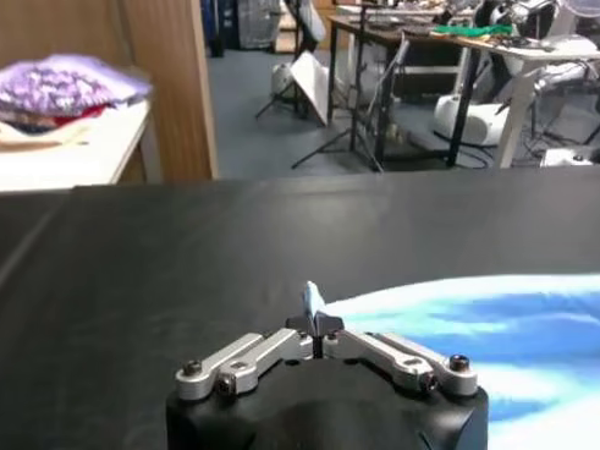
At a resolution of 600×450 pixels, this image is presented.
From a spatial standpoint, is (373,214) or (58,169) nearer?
(373,214)

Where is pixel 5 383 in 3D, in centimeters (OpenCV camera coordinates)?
(-20.0, 10.7, 26.8)

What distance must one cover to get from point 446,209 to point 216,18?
615.8 centimetres

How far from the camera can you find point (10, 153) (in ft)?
1.965

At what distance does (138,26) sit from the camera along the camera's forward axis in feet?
3.387

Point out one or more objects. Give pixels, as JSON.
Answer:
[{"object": "shirt", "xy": [543, 324]}, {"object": "blue fabric", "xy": [312, 297]}]

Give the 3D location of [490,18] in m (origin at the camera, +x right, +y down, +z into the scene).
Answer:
(1.183, -1.275, 2.481)

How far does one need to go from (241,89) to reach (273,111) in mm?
778

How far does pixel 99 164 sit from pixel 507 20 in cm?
253.9

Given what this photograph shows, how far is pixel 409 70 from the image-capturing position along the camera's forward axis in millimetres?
3717

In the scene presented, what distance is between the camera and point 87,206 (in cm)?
46.6

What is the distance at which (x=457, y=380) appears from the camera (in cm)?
15.2

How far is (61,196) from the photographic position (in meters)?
0.484

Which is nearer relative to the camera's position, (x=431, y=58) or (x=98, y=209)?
(x=98, y=209)

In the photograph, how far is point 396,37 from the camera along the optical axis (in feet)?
6.543

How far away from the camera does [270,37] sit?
5.547m

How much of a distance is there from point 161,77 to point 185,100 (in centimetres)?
12.4

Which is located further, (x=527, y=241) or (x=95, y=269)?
(x=527, y=241)
